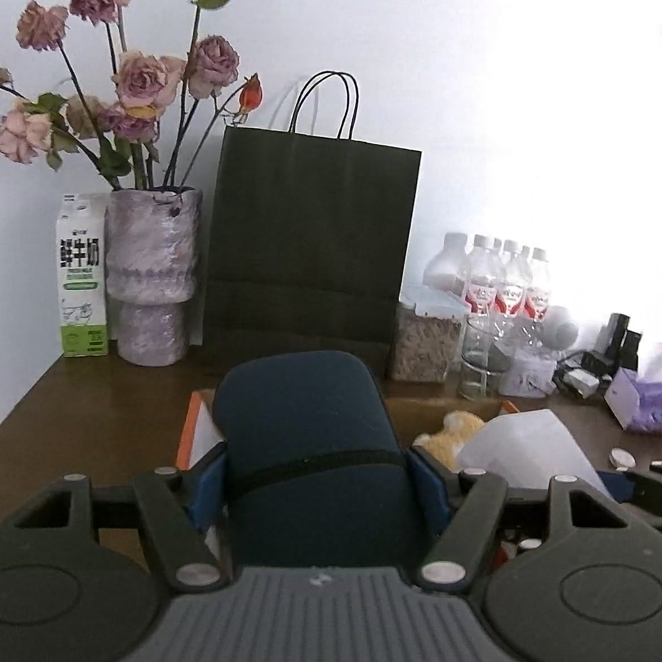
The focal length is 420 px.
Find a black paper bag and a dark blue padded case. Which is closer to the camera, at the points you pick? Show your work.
Black paper bag: pixel (315, 243), depth ≈ 52.1 cm
Dark blue padded case: pixel (303, 417), depth ≈ 14.6 cm
Compare the depths: 14.6 < 52.1
Closer: dark blue padded case
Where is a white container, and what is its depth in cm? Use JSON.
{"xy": [522, 439], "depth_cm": 18.3}
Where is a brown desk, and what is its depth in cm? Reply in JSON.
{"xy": [62, 422], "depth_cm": 40.4}
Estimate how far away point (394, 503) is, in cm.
12.0
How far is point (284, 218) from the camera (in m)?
0.507
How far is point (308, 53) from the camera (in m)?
0.510
